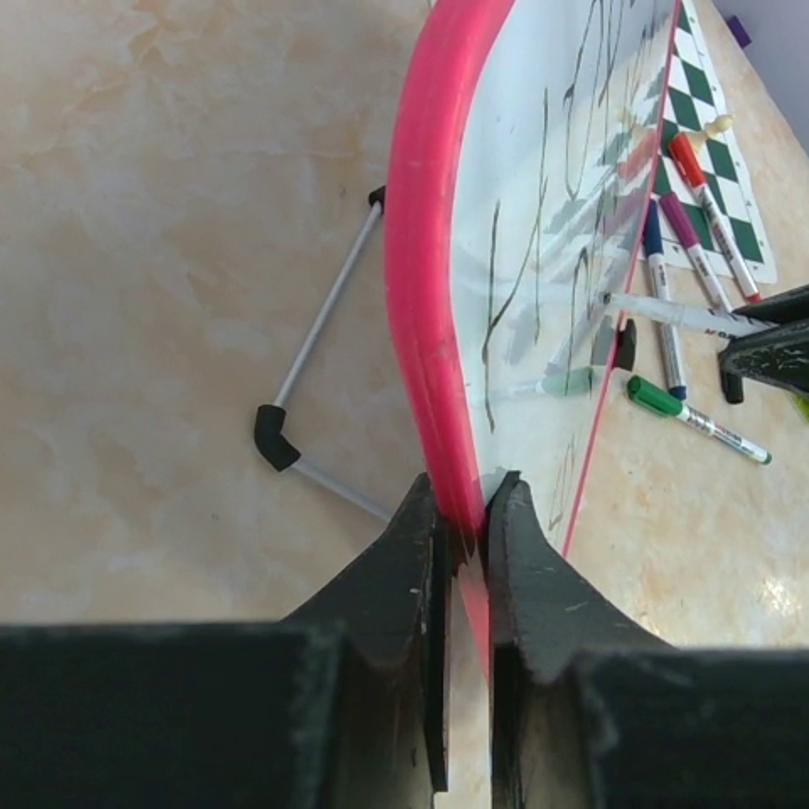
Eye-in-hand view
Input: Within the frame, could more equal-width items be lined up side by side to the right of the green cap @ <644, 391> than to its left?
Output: No
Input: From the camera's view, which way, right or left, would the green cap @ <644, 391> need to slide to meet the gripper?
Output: Left
